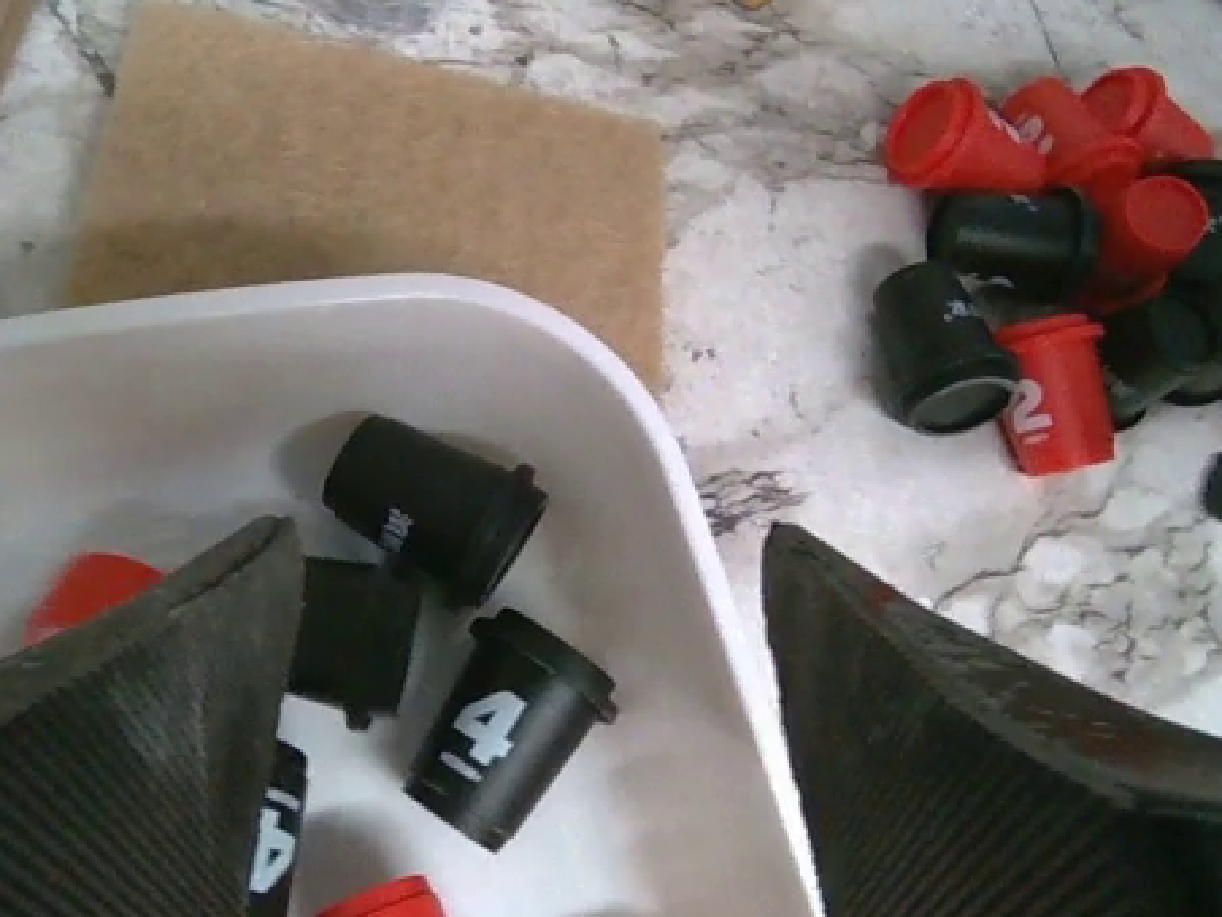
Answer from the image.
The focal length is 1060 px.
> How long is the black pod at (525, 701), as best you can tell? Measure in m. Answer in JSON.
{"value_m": 0.041}
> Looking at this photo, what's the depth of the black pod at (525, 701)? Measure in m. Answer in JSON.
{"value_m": 0.211}
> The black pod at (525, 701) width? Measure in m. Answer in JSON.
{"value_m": 0.027}
